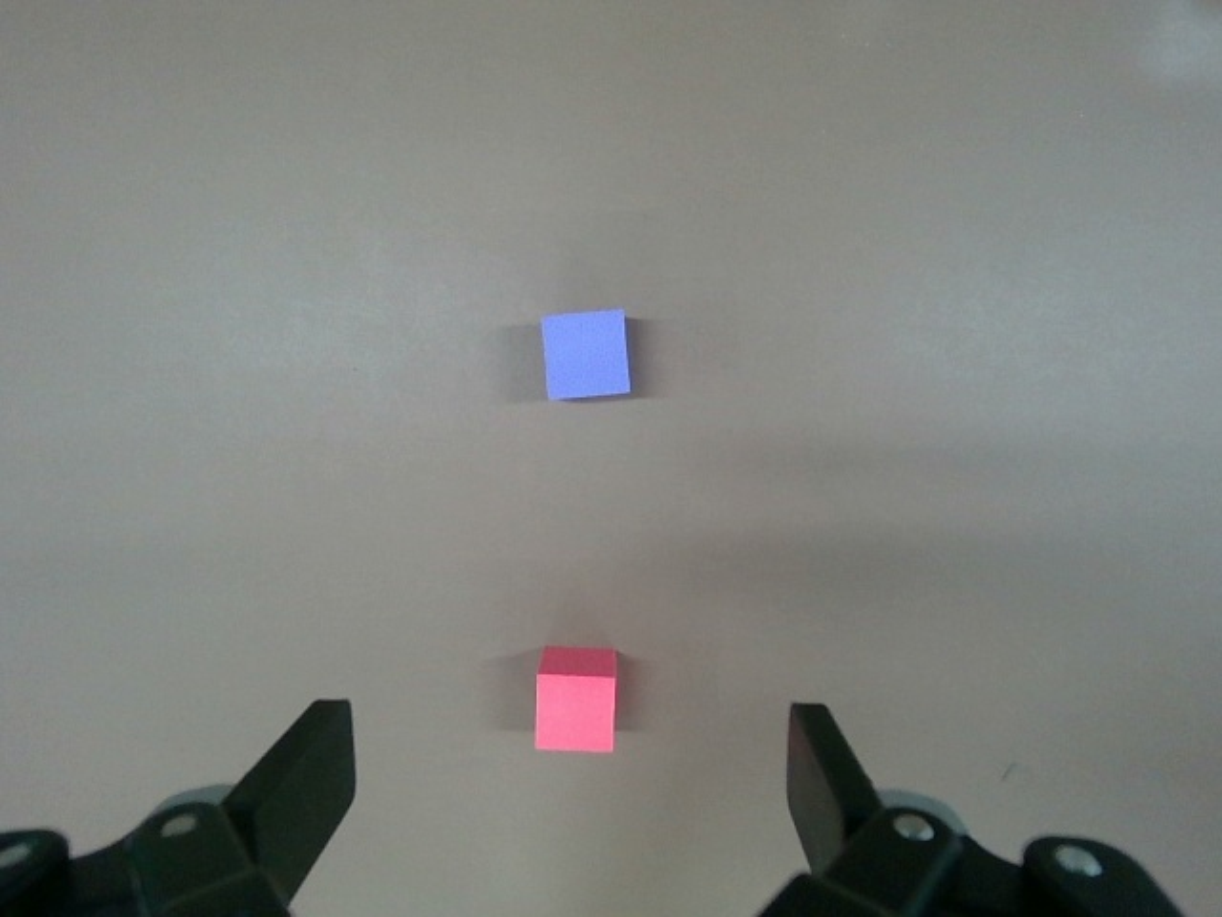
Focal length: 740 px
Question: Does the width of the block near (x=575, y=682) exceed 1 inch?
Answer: yes

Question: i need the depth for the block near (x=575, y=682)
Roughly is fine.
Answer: about 22 inches

